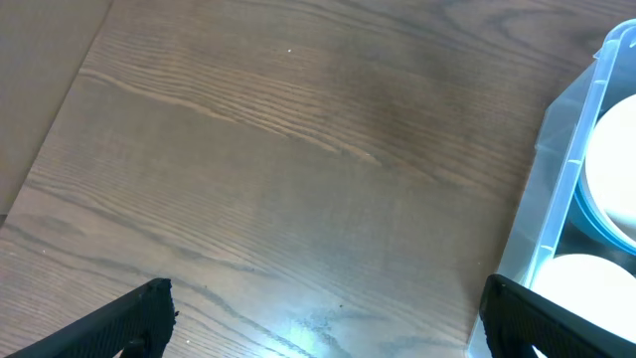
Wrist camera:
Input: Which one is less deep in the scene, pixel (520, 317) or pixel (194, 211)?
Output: pixel (520, 317)
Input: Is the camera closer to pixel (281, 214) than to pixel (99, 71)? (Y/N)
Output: Y.
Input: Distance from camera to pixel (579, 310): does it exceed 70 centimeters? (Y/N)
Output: N.
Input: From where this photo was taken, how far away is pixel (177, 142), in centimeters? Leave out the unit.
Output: 47.8
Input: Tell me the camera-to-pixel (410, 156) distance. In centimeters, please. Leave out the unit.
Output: 43.2
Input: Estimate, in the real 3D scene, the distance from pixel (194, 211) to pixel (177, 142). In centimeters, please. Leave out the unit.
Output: 10.8
